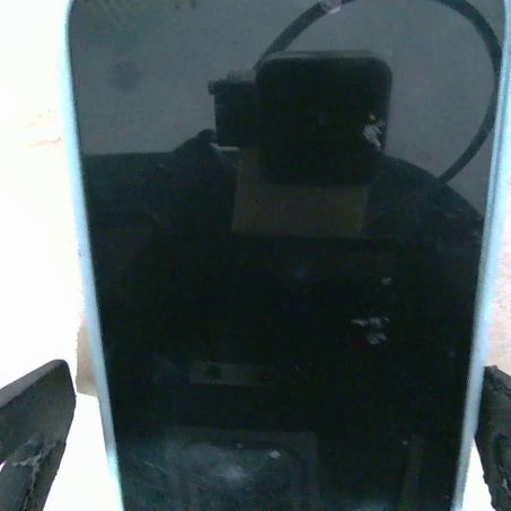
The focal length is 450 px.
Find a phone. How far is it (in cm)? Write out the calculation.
Pixel: (288, 138)
Opposite edges: (80, 240), (499, 240)
Apparent size = 499 - 80 = 419 px
True size ~ 7.3 cm
Distance = focal length * true size / apparent size = 450 * 7.3 / 419 = 7.8 cm
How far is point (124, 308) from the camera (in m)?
0.081
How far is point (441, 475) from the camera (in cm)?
8.3
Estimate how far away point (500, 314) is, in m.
0.090
